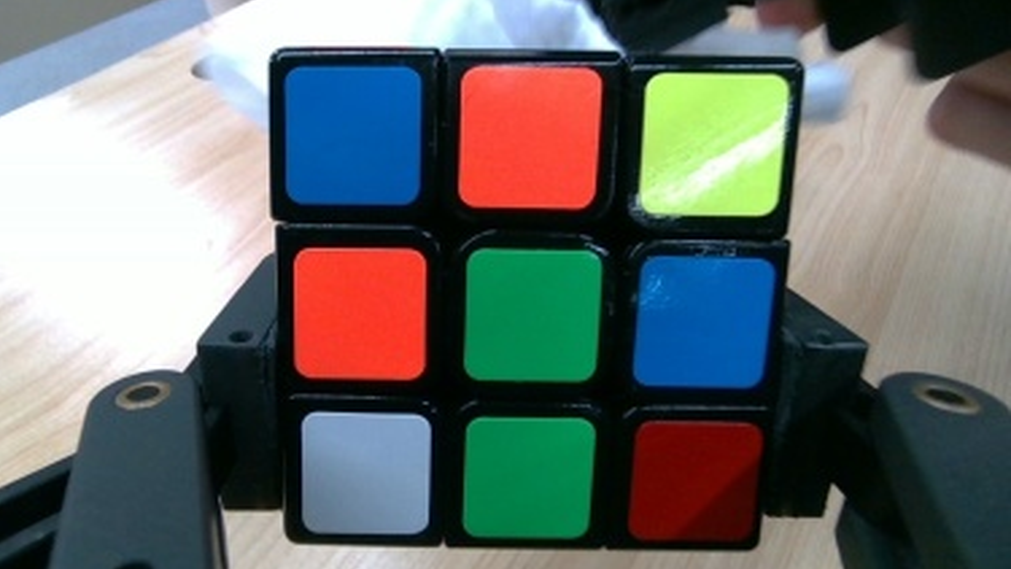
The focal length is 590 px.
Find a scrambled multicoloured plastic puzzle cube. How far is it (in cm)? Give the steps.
Location: (532, 198)
Edge pixels: (277, 294), (779, 303)
Apparent size = sqrt((779 - 277)^2 + (303 - 294)^2) = 502 px
Physical size: about 6.1 cm
Depth = focal length * physical size / apparent size = 590 * 6.1 / 502 = 7.2 cm
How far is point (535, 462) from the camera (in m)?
0.074
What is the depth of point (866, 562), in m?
0.065
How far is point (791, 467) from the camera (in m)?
0.075
